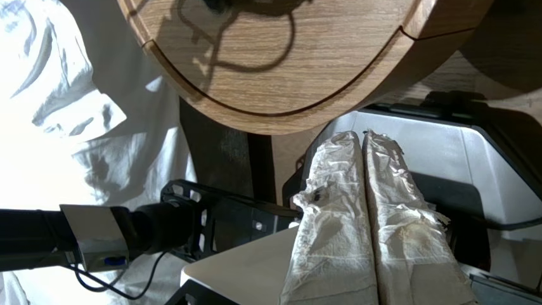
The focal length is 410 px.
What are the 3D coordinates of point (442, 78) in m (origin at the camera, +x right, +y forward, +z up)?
(0.378, 0.861, 0.164)

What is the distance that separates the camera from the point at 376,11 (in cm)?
29.4

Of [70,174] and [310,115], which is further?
[70,174]

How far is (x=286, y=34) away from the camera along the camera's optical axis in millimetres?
355

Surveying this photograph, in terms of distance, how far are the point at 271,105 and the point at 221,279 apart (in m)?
0.18

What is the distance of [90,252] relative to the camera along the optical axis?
0.59 meters

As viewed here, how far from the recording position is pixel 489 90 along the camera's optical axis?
2.623ft

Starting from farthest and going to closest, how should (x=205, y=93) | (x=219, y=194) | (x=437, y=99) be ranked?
(x=437, y=99), (x=219, y=194), (x=205, y=93)

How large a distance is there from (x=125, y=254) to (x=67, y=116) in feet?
0.90

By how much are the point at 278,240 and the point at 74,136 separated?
452mm

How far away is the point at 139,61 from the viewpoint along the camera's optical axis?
2.806 ft

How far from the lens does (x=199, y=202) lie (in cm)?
75.1

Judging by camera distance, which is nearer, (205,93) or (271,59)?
(271,59)

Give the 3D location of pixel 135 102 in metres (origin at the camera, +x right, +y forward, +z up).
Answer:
(-0.265, 0.859, 0.099)

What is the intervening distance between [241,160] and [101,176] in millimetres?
398

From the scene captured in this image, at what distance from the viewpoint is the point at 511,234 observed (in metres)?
0.59

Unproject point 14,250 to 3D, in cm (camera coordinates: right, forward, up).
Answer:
(-29.2, 50.3, -11.3)

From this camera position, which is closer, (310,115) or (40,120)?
(310,115)

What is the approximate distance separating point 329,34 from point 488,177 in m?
0.42

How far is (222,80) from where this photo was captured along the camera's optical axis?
428 millimetres

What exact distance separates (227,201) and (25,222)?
0.950ft

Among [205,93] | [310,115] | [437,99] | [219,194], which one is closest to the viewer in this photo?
[310,115]

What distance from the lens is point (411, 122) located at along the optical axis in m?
0.66
